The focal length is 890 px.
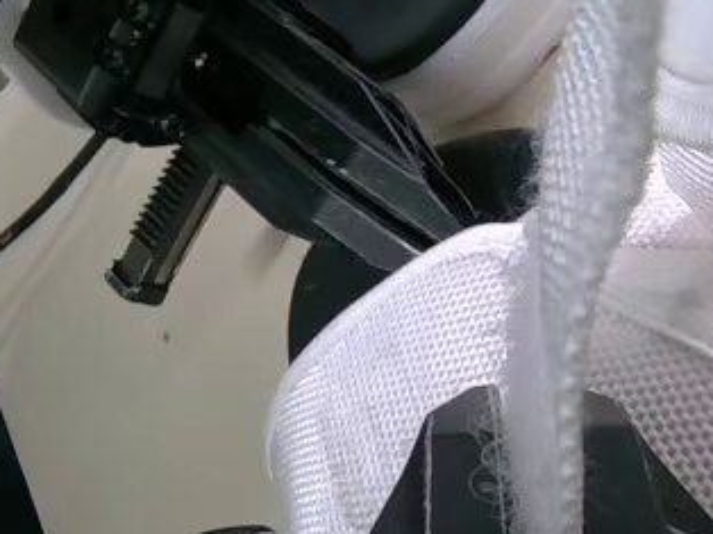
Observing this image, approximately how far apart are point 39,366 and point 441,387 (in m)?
0.254

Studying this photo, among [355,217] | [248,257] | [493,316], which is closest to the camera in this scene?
[493,316]

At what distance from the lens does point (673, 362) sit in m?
0.092

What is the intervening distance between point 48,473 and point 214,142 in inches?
7.17

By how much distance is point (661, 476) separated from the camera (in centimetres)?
7.8

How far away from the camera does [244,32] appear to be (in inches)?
6.49

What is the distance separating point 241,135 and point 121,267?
0.178 ft

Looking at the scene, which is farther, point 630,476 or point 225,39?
point 225,39

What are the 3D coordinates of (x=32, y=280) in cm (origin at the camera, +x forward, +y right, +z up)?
(35.9, -12.4, -0.6)

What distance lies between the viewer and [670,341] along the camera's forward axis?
94 millimetres

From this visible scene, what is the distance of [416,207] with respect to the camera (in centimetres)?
14.8

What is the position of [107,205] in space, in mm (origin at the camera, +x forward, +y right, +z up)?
(334, -88, 21)

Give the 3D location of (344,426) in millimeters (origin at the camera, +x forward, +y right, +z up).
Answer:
(122, -2, -22)

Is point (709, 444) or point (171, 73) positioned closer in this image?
point (709, 444)

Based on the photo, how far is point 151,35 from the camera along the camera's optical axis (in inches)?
6.41

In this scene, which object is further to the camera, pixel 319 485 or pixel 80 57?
pixel 80 57

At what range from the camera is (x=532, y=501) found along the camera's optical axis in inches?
2.69

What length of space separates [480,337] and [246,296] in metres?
0.153

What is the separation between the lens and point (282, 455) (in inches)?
5.12

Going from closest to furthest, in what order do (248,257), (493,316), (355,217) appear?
(493,316)
(355,217)
(248,257)

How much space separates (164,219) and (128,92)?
3.7 centimetres

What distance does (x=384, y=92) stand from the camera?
0.159 meters

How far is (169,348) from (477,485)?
218 mm
